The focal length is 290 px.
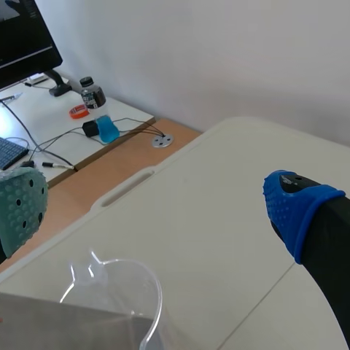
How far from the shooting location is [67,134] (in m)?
1.11

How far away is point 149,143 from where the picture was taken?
963 millimetres

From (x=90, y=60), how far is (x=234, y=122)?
0.95 metres

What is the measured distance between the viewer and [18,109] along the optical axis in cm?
142.4

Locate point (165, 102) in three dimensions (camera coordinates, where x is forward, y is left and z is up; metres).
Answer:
(1.006, 0.032, 0.255)

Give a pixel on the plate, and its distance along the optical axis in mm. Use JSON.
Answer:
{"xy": [54, 321], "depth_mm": 243}

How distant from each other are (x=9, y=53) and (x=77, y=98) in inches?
12.77

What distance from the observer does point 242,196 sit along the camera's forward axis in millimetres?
410

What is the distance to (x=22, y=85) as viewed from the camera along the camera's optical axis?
1.70 meters

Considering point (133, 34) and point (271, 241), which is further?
point (133, 34)

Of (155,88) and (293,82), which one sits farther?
(155,88)

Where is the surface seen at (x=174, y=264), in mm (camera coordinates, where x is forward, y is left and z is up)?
(352, 0, -111)

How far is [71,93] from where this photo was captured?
1.44 metres

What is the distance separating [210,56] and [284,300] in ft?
2.01

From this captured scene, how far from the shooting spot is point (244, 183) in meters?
0.43

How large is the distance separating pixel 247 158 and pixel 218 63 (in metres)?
0.36

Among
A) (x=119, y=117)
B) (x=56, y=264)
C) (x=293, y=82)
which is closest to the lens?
(x=56, y=264)

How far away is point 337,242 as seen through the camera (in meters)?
0.08
